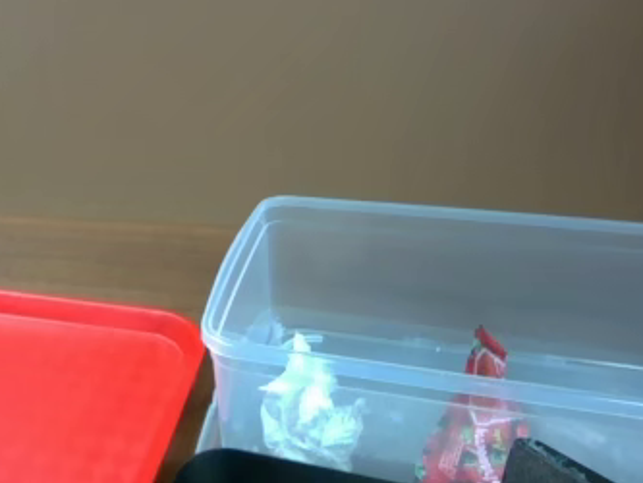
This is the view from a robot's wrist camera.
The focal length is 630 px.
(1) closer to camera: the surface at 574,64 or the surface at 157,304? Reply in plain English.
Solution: Of the surface at 574,64 and the surface at 157,304, nearest the camera position is the surface at 157,304.
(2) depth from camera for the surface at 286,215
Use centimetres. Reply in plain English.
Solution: The camera sees the surface at 286,215 at a depth of 42.3 cm.
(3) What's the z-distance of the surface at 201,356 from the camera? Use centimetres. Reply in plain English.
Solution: The depth of the surface at 201,356 is 41.2 cm.
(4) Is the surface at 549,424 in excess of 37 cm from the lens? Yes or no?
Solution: No.
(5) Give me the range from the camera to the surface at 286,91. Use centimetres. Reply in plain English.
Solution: In camera coordinates, the surface at 286,91 has a depth of 57.9 cm.
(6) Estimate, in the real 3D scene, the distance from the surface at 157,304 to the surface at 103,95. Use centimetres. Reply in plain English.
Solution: distance from the surface at 157,304 to the surface at 103,95 is roughly 22.5 cm
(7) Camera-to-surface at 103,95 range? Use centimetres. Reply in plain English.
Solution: The camera sees the surface at 103,95 at a depth of 57.7 cm.
